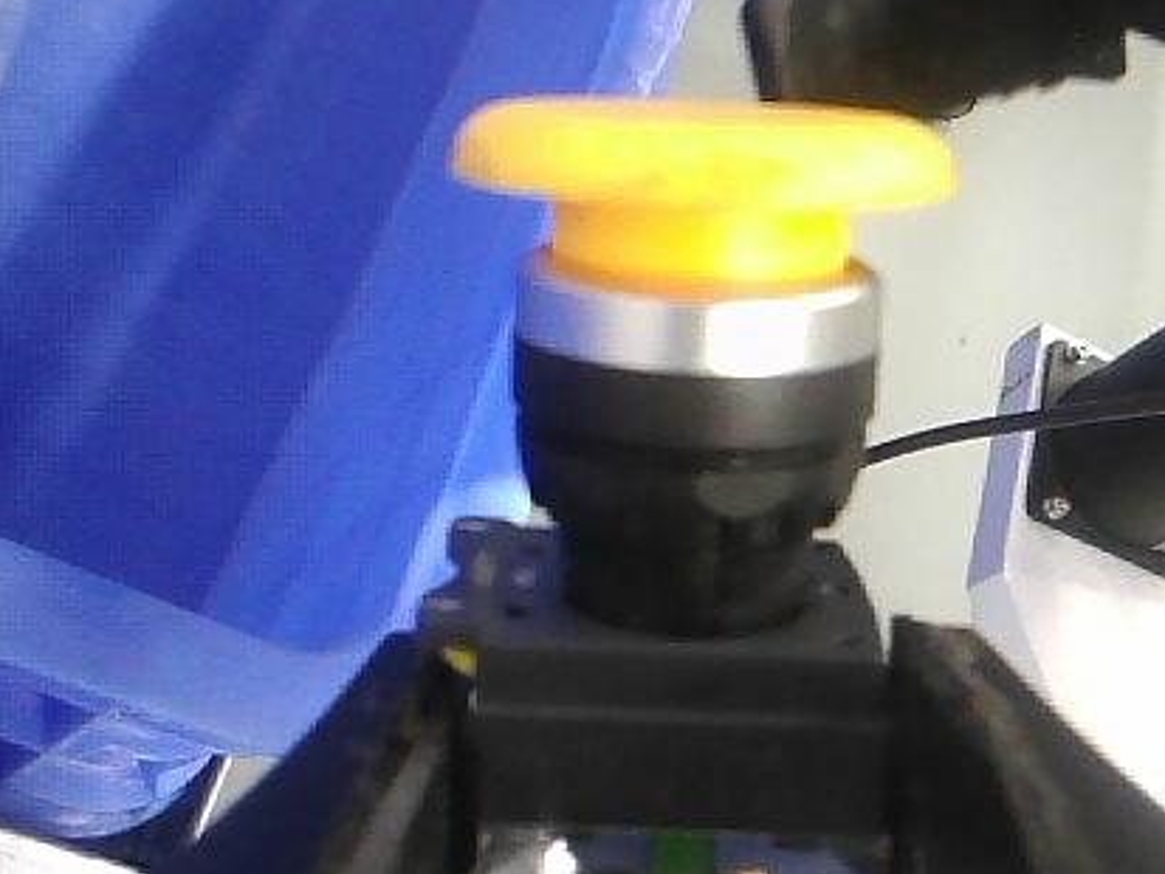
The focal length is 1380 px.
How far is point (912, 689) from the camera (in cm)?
10.7
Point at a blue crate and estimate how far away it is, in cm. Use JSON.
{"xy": [139, 291], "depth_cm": 37.8}
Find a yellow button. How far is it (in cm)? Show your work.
Position in the image: (678, 193)
Edge pixels: (502, 189), (925, 202)
Apparent size = sqrt((925 - 502)^2 + (202 - 189)^2) = 423 px
Real size: about 3.1 cm
Depth = focal length * real size / apparent size = 1380 * 3.1 / 423 = 10.1 cm
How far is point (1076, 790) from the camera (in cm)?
8.9
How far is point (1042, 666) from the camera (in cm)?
46.5
